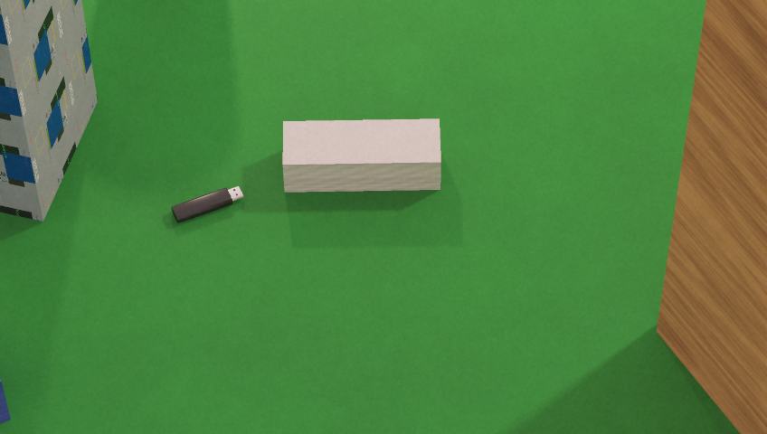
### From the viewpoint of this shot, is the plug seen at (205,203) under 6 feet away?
Yes.

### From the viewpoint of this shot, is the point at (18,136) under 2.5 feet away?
No.

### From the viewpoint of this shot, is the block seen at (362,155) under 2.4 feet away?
No.

